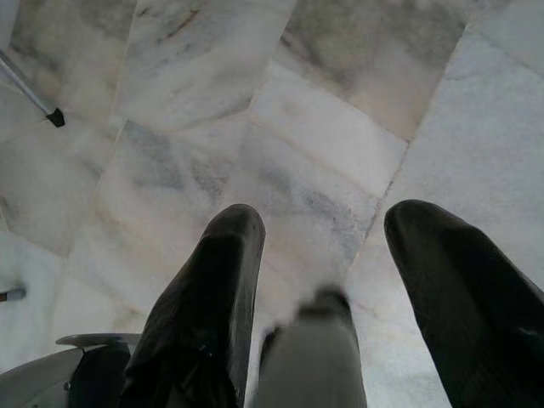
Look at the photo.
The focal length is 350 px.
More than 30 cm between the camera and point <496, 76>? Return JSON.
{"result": true}
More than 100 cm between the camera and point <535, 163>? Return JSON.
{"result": false}
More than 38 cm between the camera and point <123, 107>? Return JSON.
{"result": true}
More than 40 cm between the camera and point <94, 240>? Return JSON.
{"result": true}
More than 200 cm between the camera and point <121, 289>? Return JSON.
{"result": false}
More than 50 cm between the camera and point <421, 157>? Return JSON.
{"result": true}
